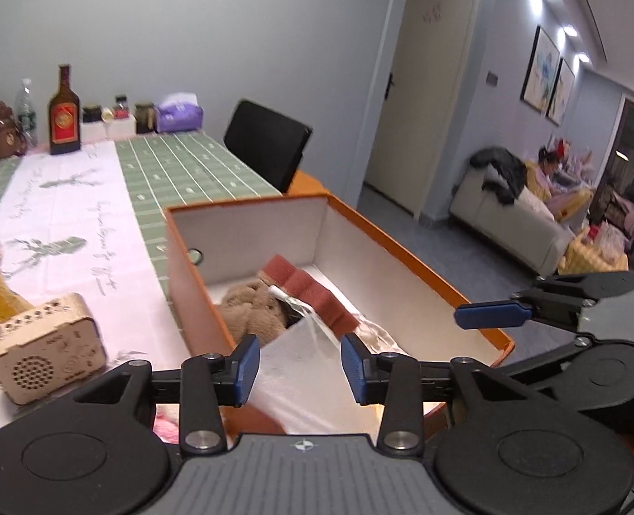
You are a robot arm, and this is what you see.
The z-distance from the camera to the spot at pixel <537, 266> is 210.2 cm.
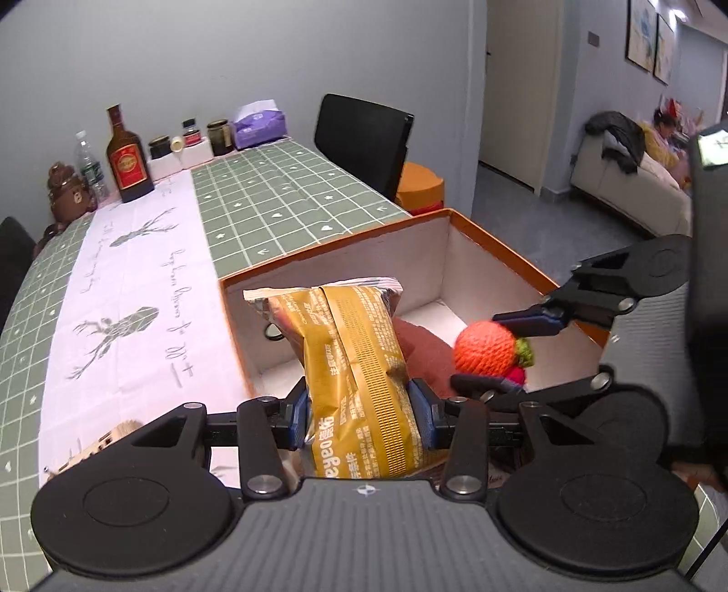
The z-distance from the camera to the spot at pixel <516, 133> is 210.6 cm.
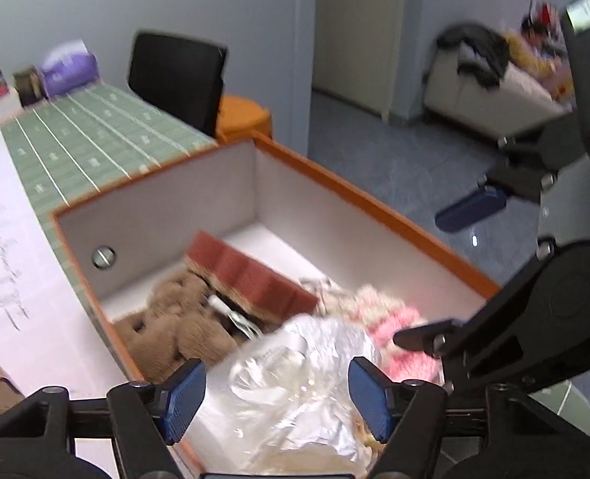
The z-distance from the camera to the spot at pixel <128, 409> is 8.3 cm.
